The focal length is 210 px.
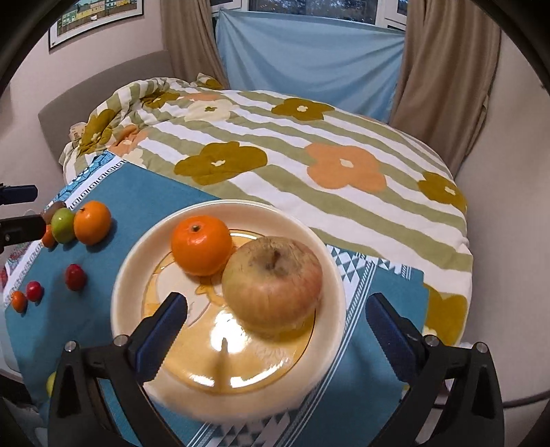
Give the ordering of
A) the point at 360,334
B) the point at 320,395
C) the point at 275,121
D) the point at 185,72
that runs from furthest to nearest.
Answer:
the point at 185,72
the point at 275,121
the point at 360,334
the point at 320,395

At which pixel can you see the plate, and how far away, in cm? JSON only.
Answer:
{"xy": [131, 275], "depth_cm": 16.1}

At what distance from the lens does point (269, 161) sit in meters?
0.611

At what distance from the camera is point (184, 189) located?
0.274m

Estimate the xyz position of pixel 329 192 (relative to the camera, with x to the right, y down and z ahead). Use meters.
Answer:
(0.147, -0.118, 0.556)

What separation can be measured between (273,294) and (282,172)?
20.13 inches

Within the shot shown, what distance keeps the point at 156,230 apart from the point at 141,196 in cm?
12.4

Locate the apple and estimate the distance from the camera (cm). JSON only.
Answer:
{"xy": [273, 282], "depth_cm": 12.4}

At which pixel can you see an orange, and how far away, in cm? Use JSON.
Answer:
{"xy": [201, 249], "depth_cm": 16.2}

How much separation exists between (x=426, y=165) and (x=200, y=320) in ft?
3.072

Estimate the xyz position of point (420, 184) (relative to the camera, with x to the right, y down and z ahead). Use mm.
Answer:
(506, -177, 593)

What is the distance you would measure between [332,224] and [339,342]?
0.382 meters

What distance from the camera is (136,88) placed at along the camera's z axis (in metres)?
0.730

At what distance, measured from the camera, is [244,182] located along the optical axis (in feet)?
1.788

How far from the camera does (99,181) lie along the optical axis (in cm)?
29.0

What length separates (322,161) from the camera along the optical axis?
628 mm

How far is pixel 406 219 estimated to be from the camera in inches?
19.39

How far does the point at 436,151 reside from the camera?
0.909 m

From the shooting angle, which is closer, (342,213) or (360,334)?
(360,334)

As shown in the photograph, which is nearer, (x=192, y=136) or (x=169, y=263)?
(x=169, y=263)
